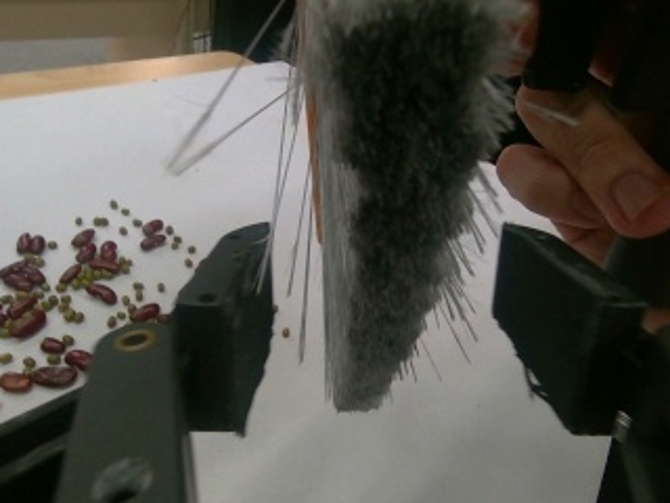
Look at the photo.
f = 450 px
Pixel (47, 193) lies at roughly 11.7 inches from the camera.
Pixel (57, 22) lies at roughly 52.9 inches from the camera.
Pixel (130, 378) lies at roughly 2.4 inches from the camera.
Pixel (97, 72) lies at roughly 19.9 inches from the camera.
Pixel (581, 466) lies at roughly 8.7 inches from the camera.
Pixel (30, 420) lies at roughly 2.5 inches from the camera.
